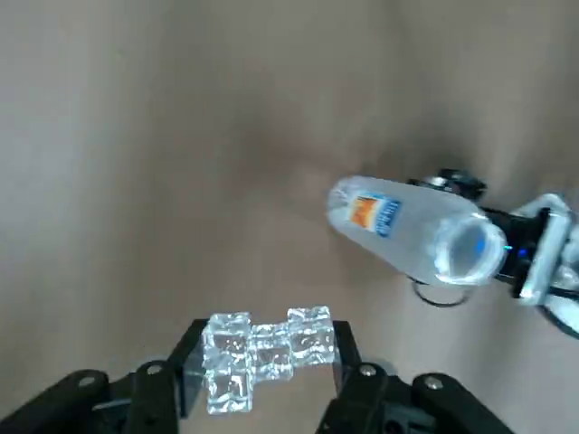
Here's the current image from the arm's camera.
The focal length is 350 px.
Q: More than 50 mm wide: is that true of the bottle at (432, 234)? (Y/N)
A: Y
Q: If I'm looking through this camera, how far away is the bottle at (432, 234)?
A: It's about 0.297 m away.
